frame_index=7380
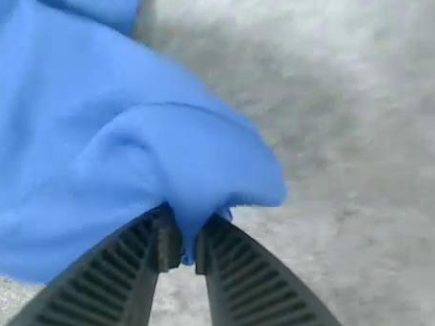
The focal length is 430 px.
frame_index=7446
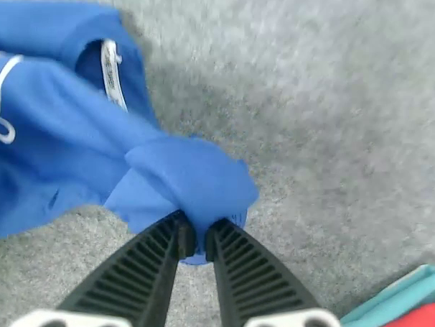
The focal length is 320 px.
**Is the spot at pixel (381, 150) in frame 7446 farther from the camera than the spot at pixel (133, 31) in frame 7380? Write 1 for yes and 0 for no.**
1

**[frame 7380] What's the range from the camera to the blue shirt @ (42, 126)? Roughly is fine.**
6in

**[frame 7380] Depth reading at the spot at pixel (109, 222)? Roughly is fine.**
6in

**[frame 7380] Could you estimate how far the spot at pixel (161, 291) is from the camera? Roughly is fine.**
7in

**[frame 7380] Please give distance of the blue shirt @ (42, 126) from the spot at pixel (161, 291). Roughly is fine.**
3in

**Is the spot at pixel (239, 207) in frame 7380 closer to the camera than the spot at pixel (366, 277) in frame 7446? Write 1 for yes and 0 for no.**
1

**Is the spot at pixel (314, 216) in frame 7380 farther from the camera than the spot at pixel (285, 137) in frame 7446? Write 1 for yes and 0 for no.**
0

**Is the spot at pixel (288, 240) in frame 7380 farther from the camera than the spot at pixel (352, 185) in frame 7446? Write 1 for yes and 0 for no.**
0

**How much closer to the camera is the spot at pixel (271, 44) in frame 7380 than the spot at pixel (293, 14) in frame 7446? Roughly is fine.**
3in

